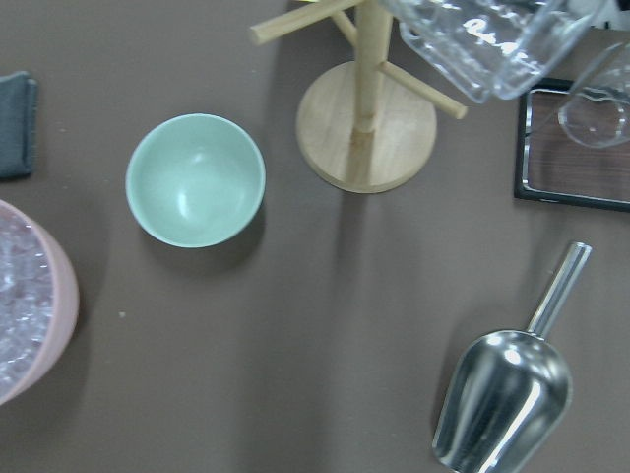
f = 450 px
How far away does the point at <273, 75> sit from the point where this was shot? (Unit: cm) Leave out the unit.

51.9

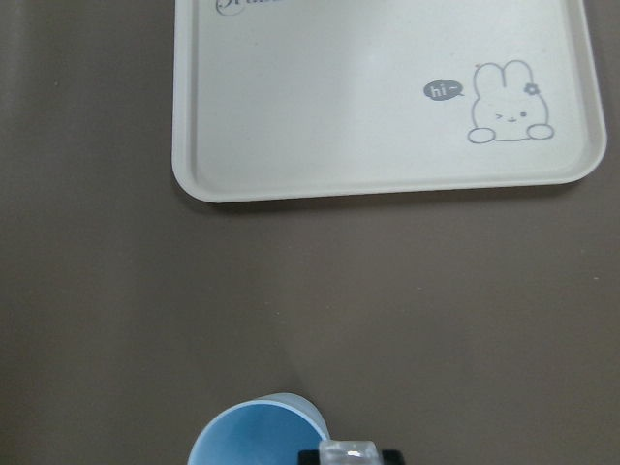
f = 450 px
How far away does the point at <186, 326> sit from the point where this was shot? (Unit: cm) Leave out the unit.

32.0

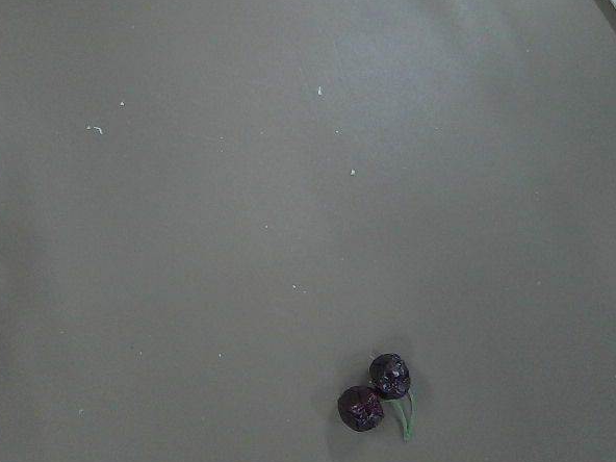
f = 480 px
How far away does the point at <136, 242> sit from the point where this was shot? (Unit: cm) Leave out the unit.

31.7

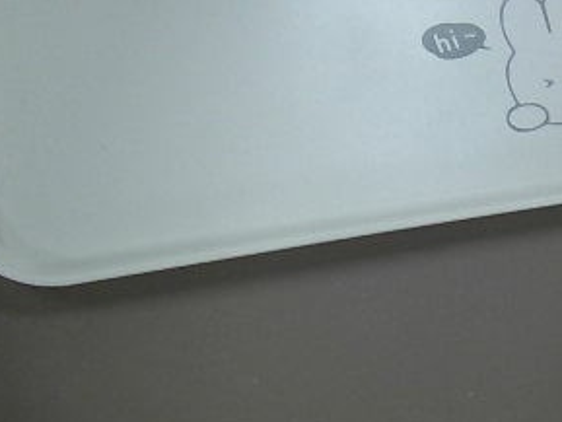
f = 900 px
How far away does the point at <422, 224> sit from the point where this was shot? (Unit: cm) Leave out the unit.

34.7

